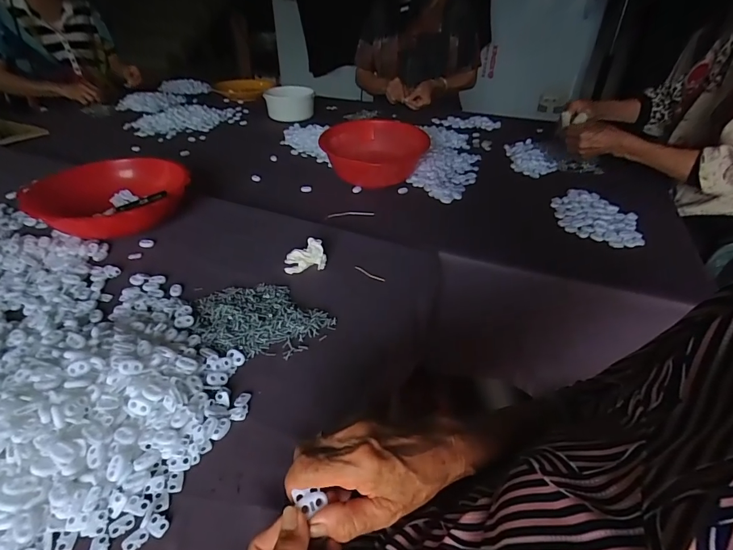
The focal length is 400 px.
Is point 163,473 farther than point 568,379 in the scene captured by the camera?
No

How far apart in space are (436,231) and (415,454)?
2.099 feet

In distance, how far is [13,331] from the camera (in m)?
0.48

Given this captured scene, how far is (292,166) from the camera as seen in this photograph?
101.8 centimetres

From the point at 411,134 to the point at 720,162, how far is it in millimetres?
581

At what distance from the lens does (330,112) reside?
4.702ft

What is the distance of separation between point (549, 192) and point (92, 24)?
5.782 feet

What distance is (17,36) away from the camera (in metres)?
1.34

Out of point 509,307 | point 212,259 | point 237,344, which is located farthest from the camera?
point 509,307

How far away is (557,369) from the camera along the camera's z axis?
0.74m

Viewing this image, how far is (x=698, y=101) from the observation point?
0.92m

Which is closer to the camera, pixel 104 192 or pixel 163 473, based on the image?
pixel 163 473

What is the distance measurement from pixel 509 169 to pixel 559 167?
133 millimetres

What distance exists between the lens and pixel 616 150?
0.85 m

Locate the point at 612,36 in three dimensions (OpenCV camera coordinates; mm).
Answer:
(1314, -1275, 2156)

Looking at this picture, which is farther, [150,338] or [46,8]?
[46,8]

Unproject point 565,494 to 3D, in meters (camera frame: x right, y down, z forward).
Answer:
(0.103, 0.114, 0.209)

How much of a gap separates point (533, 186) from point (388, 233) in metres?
0.37

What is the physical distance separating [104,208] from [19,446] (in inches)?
21.19

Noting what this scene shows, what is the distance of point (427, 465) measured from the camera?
28.0 cm

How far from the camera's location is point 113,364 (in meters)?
0.40

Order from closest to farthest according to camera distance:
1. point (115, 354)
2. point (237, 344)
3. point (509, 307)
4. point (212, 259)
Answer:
point (115, 354), point (237, 344), point (212, 259), point (509, 307)

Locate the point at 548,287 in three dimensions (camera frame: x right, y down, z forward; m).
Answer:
(0.300, 0.020, 0.669)
